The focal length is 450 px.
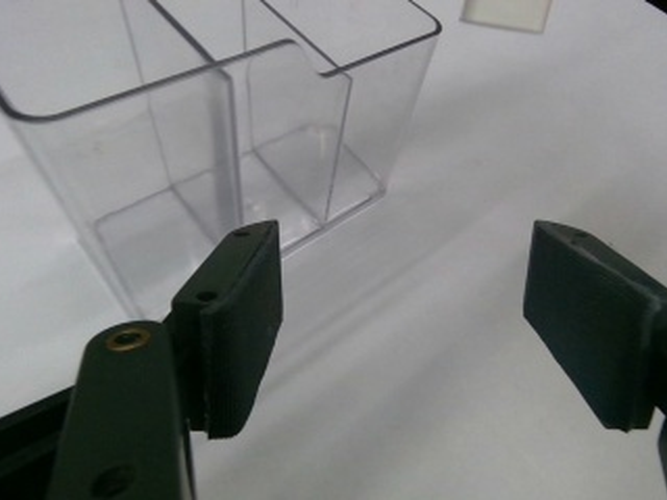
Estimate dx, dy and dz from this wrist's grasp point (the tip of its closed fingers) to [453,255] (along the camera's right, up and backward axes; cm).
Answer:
(3.6, 0.0, -9.7)

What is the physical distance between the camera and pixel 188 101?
0.105m

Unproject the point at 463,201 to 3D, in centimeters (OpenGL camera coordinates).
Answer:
(6.7, 2.5, -22.7)

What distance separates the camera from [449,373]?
17.6cm

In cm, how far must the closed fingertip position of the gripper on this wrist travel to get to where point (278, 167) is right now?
6.0

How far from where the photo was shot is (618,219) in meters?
0.233

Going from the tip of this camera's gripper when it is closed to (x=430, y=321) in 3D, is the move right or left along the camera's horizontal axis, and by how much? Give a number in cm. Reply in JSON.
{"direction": "right", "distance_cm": 2.1}

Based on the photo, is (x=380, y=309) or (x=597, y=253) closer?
(x=597, y=253)

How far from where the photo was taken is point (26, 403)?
0.508ft

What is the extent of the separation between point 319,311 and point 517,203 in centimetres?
12.2

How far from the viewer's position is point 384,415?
164 millimetres

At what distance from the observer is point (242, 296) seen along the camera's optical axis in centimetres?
8.0

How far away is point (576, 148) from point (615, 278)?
22.1cm

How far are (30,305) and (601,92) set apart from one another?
346 millimetres

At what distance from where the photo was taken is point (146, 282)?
0.148 meters

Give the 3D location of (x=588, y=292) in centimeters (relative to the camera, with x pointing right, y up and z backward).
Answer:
(4.8, -0.8, -8.1)

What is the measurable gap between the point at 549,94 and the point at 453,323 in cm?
19.1

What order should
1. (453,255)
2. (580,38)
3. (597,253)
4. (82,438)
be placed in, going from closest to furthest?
1. (82,438)
2. (597,253)
3. (453,255)
4. (580,38)

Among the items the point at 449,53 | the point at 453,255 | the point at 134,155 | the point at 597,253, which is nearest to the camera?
the point at 597,253

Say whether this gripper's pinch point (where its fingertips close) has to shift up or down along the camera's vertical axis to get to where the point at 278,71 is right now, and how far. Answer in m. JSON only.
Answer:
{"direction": "up", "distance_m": 0.047}

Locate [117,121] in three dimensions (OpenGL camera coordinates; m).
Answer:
(-0.044, 0.026, -0.097)

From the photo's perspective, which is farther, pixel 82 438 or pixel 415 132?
pixel 415 132

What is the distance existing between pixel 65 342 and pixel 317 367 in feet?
0.291

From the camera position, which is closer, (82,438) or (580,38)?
(82,438)

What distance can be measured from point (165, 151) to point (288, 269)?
0.297ft

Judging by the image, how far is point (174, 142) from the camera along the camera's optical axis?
111 millimetres

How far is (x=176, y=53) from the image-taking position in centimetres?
12.5
